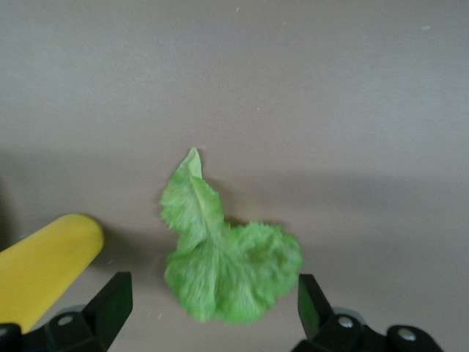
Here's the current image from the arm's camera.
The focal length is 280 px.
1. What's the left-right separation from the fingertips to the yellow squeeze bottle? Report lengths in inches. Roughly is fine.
Left by 4 in
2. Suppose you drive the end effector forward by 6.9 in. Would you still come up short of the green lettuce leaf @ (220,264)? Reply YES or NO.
NO
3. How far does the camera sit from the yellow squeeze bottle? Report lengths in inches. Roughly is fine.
7 in
